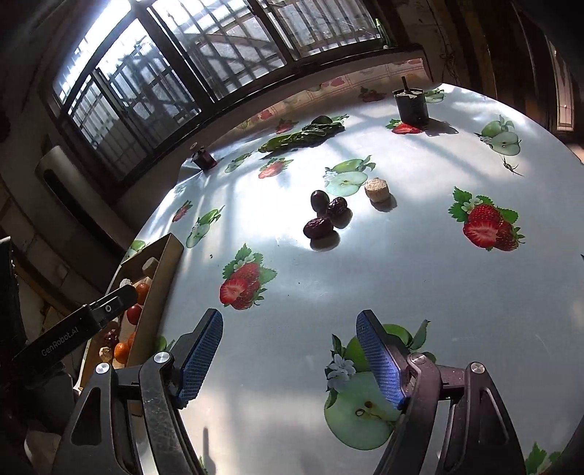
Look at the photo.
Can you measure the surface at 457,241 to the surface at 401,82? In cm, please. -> 57.0 centimeters
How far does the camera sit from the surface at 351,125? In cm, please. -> 40.0 centimeters
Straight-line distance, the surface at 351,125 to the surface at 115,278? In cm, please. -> 61.0 centimeters
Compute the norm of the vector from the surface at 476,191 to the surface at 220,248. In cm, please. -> 33.5 centimeters
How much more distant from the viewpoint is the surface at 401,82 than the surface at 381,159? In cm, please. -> 15.6 centimeters
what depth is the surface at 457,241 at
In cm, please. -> 15.4 centimeters
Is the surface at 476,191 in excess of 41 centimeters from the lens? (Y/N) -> N
